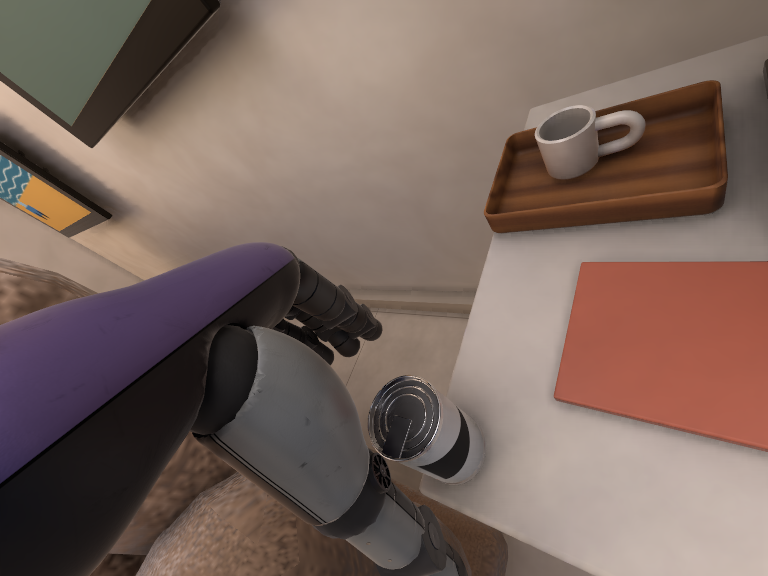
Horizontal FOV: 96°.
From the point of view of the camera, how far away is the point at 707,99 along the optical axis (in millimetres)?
304

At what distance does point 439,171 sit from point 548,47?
0.36 meters

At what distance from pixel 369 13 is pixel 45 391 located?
0.79 meters

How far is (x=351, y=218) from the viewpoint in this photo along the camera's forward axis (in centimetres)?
125.1

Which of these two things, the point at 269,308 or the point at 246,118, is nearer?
the point at 269,308

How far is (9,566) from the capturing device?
2.49 inches

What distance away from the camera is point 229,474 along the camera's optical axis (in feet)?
1.17

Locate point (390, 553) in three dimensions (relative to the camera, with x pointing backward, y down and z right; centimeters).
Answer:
(-16.2, 12.5, 0.3)

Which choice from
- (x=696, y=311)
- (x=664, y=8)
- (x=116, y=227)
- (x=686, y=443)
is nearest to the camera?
(x=686, y=443)

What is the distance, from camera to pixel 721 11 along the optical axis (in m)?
0.48

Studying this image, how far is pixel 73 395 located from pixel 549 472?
253 mm

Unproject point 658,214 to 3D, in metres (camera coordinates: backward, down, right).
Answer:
(-0.275, -0.059, 0.220)

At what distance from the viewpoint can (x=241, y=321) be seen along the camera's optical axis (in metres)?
0.14

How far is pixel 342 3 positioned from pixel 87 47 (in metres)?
0.63

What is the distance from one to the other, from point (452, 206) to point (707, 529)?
905 millimetres

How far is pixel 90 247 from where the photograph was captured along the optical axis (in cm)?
333.6

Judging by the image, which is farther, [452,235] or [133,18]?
[452,235]

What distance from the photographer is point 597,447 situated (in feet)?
0.72

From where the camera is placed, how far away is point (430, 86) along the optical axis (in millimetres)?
721

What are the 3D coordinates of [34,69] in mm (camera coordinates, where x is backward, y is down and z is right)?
(-945, -602, -962)

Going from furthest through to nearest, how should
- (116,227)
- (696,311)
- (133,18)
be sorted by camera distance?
1. (116,227)
2. (133,18)
3. (696,311)

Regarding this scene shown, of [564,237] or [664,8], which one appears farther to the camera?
[664,8]

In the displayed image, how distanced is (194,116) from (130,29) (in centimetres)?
38.6
